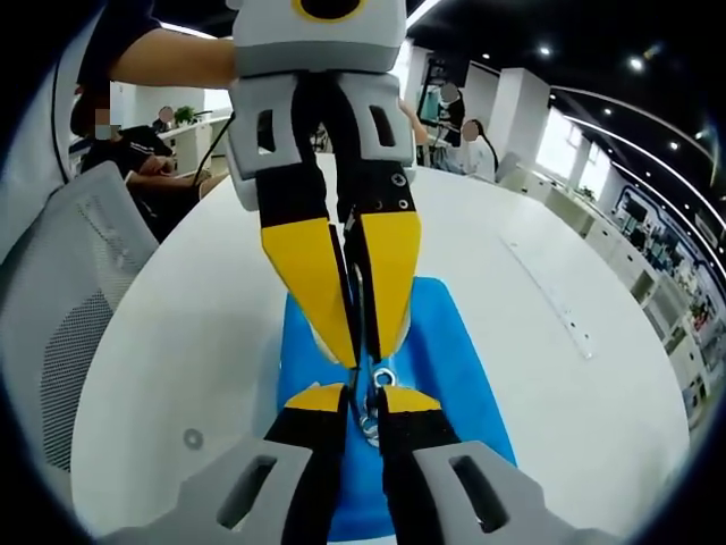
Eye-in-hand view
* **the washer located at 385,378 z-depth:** 17 centimeters
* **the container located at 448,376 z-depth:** 16 centimeters
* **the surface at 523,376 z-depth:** 19 centimeters
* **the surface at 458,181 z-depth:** 72 centimeters
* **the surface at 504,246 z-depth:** 39 centimeters
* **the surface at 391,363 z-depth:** 18 centimeters
